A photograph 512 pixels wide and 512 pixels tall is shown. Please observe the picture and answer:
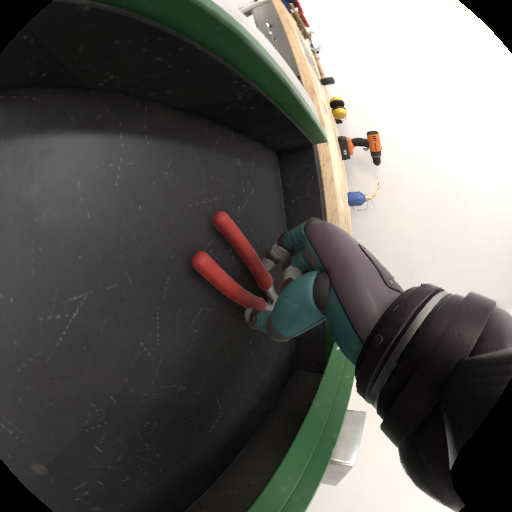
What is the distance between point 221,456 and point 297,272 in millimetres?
243

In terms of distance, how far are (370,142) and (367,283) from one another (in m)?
1.02

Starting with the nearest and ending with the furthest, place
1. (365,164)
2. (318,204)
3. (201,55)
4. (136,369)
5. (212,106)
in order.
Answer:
(201,55), (136,369), (212,106), (318,204), (365,164)

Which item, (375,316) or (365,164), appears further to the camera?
(365,164)

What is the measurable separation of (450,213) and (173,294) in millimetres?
1358

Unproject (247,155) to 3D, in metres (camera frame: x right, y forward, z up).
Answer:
(-0.010, 0.202, 0.113)

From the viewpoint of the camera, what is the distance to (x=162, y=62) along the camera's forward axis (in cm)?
6.0

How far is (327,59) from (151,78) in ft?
5.07

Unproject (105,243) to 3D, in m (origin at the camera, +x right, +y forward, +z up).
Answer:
(-0.081, 0.084, 0.007)

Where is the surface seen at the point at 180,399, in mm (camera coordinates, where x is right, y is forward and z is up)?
(-60, 118, -113)

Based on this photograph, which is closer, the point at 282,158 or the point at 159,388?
the point at 159,388

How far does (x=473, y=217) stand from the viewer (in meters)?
0.63

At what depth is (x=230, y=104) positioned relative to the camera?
12.4 cm

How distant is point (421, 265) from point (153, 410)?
1333 millimetres

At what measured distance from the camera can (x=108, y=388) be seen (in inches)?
2.89

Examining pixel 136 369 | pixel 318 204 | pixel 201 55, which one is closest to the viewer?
pixel 201 55

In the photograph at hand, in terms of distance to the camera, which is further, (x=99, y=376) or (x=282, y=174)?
(x=282, y=174)

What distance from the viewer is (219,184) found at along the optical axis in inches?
6.47

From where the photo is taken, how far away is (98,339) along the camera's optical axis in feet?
0.25

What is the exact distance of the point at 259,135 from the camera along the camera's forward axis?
7.84 inches

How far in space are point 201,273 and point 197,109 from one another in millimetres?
131

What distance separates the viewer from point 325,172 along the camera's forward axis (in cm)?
50.4

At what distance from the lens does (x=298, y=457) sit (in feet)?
0.32
